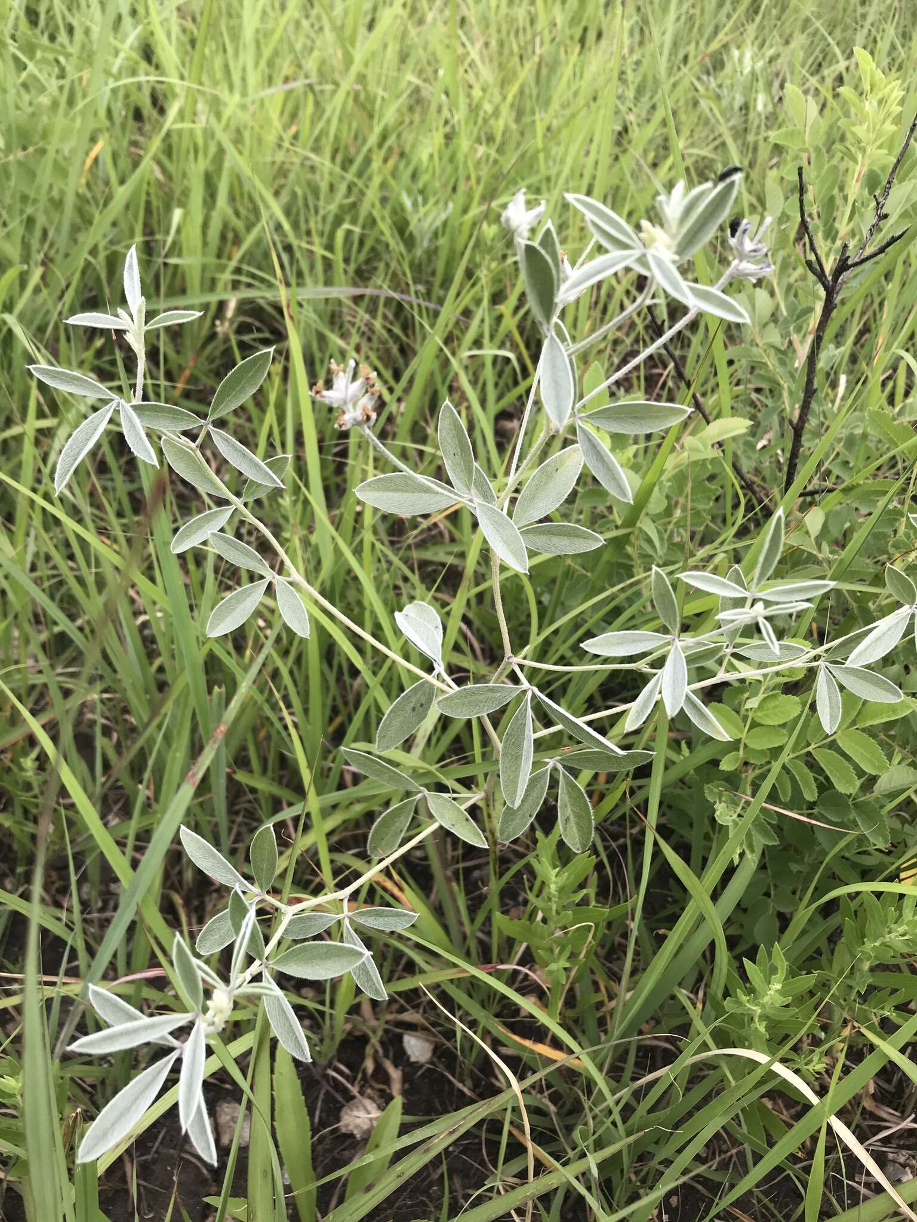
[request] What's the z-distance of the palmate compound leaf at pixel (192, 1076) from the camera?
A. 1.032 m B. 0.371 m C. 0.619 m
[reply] B
